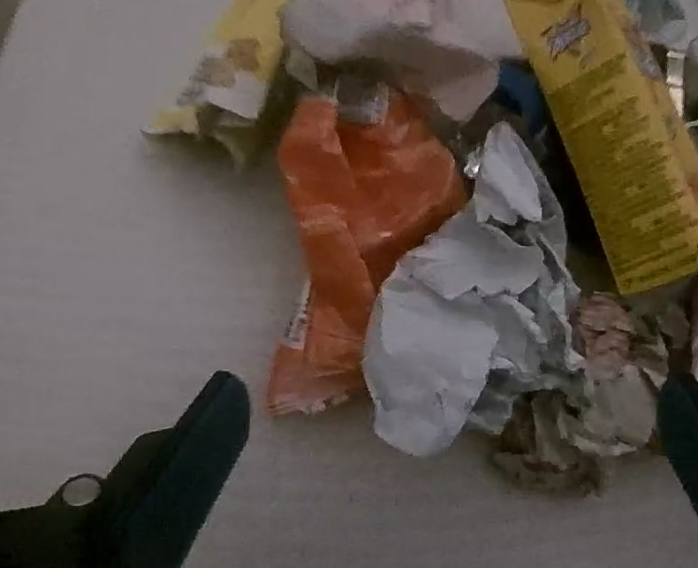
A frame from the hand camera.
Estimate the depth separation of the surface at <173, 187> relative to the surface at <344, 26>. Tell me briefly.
By about 0.078 m.
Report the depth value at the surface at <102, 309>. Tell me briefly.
Depth: 0.201 m.
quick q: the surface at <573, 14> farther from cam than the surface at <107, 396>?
Nope
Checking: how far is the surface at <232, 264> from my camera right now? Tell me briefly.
Approximately 0.209 m.
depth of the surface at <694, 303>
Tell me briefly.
It's roughly 0.178 m from the lens.
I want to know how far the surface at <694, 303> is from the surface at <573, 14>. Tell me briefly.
Just about 0.120 m.
